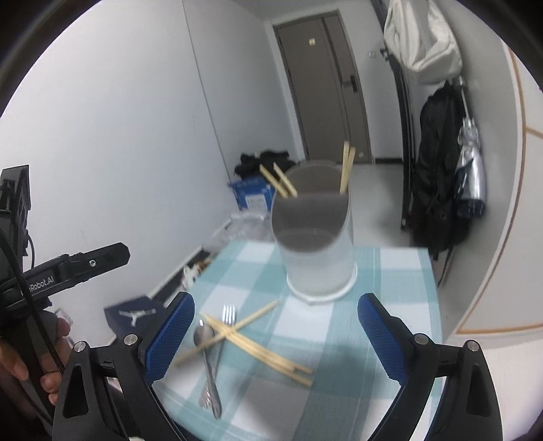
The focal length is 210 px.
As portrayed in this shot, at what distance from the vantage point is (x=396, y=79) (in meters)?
0.617

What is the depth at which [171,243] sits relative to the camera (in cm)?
100.4

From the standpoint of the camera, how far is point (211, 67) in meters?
1.078

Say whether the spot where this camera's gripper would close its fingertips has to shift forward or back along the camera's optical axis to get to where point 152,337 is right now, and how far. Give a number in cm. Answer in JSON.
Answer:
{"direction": "back", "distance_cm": 6.6}

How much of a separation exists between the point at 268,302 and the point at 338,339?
127 mm

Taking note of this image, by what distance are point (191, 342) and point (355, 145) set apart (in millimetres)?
2441

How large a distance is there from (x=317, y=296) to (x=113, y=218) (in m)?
0.895

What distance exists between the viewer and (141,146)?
78.9 centimetres

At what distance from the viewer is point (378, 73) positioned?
1.509 metres

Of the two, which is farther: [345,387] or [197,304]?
[197,304]

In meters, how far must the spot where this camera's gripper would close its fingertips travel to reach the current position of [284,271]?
0.245

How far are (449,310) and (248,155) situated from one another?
153.8 centimetres

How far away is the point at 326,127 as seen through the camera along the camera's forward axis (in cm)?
215.5

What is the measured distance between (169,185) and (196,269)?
1.509 ft

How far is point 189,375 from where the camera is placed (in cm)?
22.4

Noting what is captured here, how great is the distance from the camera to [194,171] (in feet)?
3.654

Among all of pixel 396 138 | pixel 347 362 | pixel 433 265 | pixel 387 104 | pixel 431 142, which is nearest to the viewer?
pixel 347 362

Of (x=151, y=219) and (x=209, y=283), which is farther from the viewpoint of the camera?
(x=151, y=219)

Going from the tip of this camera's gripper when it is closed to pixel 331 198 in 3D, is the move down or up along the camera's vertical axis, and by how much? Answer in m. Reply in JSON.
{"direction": "up", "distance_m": 0.083}

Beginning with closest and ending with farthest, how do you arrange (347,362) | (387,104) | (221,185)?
(347,362), (221,185), (387,104)

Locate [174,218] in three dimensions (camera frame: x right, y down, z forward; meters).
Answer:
(-0.544, -0.084, 1.013)

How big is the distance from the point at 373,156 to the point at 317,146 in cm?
68.0

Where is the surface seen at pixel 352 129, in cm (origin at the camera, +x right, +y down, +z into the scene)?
(85.5, -118.9, 203.6)

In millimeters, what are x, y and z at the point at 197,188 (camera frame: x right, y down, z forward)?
(-466, -272, 1143)

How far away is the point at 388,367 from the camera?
6.2 cm

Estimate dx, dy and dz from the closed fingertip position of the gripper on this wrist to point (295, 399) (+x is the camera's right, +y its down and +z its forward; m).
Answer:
(0.020, 0.152, 0.055)

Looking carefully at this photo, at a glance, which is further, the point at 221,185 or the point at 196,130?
the point at 221,185
